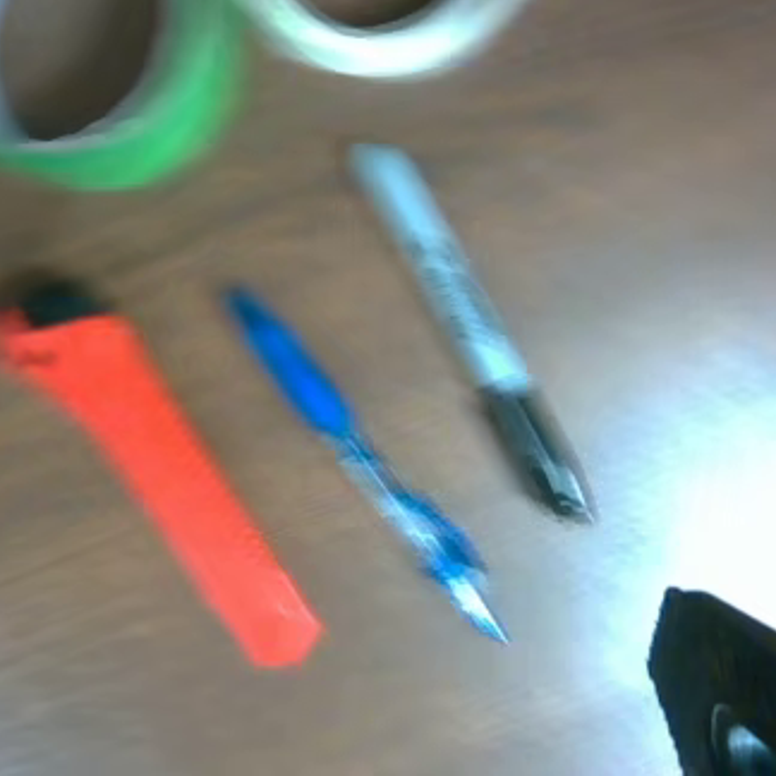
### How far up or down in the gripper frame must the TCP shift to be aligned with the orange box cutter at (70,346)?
3.0 cm down

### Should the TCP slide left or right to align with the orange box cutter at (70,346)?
left

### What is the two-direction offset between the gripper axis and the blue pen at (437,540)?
4.8 cm right / 9.5 cm down

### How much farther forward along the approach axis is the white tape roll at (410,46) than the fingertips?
17.8 cm

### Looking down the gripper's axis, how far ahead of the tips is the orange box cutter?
14.6 cm

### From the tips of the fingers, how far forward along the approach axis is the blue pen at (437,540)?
13.5 cm

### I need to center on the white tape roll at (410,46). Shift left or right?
right

